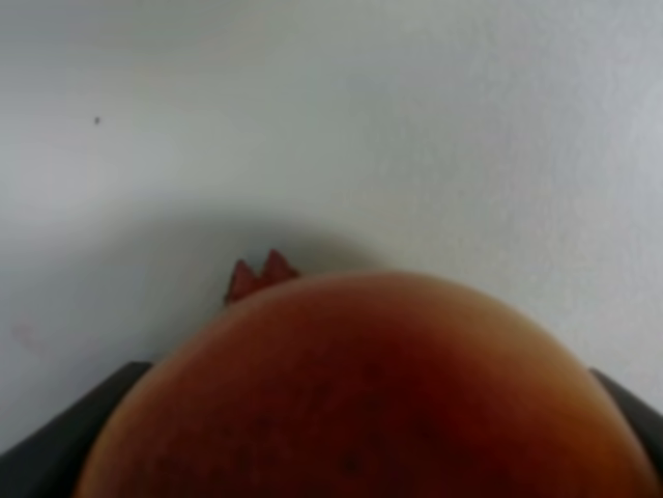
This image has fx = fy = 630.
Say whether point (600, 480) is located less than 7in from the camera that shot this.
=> Yes.
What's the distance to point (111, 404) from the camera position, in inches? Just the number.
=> 4.0
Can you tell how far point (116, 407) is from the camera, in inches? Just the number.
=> 4.0
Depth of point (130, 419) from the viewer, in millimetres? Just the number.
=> 91
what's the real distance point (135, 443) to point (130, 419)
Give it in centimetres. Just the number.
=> 0.7
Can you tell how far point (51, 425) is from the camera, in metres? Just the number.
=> 0.096
